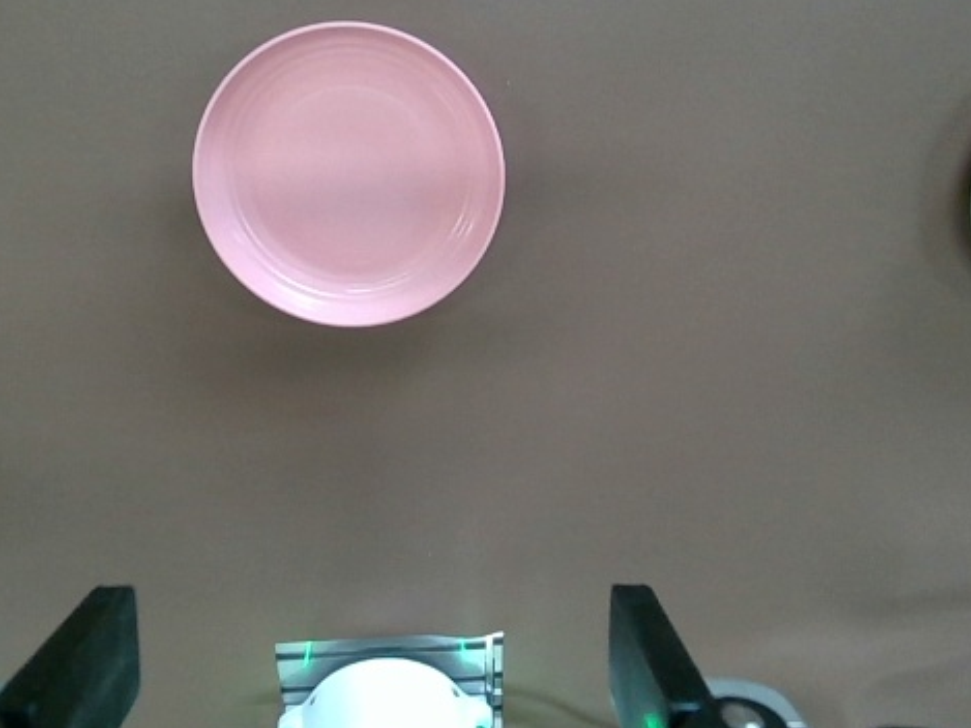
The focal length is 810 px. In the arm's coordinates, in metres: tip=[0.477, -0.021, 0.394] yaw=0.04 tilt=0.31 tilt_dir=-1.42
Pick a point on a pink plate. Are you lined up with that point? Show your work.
Pink plate: pixel (348, 152)
Spot straight below the gripper: (387, 163)
Offset right in the picture ≈ -0.025 m
Offset up in the picture ≈ 0.008 m
Picture right, in the arm's axes = (cos(yaw), sin(yaw)) = (cos(0.04), sin(0.04)) = (0.999, 0.040)
Picture up, in the arm's axes = (-sin(yaw), cos(yaw)) = (-0.040, 0.999)
Move = offset right * picture right + offset up * picture up = -0.025 * (0.999, 0.040) + 0.008 * (-0.040, 0.999) = (-0.025, 0.007) m
Goal = tip + move = (0.477, -0.021) + (-0.025, 0.007) = (0.452, -0.014) m
Distance to move = sqrt((-0.025)^2 + 0.007^2) = 0.026 m
Lined up (within 0.02 m)? 0.026 >= 0.02, so no
